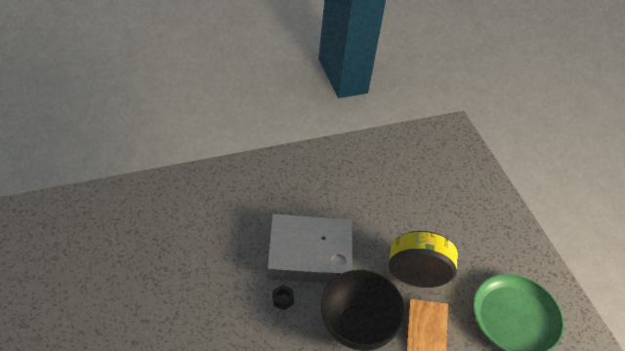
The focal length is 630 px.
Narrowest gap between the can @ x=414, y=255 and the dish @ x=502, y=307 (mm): 37
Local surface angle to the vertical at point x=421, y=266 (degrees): 0
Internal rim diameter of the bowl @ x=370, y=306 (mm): 98
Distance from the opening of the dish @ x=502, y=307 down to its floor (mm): 13
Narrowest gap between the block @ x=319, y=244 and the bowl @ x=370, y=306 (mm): 7
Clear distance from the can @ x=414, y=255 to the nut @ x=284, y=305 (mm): 126
